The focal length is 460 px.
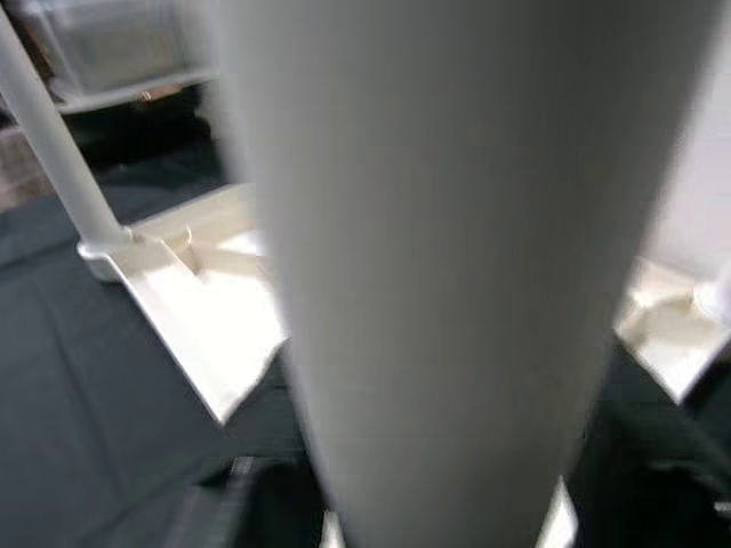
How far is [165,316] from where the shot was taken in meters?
0.407

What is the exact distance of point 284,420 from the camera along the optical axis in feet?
0.208

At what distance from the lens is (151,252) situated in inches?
19.03

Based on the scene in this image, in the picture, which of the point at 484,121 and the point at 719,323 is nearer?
the point at 484,121

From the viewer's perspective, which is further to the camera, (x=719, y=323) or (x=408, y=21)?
(x=719, y=323)

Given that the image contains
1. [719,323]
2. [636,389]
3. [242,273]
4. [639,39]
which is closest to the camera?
[639,39]

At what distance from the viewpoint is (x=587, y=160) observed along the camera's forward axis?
4.2 centimetres

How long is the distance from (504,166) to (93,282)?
56.1cm

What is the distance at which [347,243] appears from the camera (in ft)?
0.161

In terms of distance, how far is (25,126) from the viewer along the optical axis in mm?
406

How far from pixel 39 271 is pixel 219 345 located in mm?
308

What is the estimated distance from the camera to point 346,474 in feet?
0.200

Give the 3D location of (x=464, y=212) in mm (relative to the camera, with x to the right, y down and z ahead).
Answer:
(10, -6, 45)

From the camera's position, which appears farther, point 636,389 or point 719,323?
point 719,323

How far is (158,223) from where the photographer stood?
20.16 inches

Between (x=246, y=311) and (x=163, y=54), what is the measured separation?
0.552 metres

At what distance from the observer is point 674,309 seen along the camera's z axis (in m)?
0.351

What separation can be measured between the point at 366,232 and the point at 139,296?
17.32 inches

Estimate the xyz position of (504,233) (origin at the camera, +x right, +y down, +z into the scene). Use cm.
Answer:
(1.4, -0.4, 4.6)

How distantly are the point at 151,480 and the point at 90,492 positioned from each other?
0.135 ft

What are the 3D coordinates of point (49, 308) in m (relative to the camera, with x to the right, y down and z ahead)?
(-0.326, 0.040, 0.479)

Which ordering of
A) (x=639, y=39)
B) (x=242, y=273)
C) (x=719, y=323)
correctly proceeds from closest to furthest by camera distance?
(x=639, y=39) → (x=719, y=323) → (x=242, y=273)

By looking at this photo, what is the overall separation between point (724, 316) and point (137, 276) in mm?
505
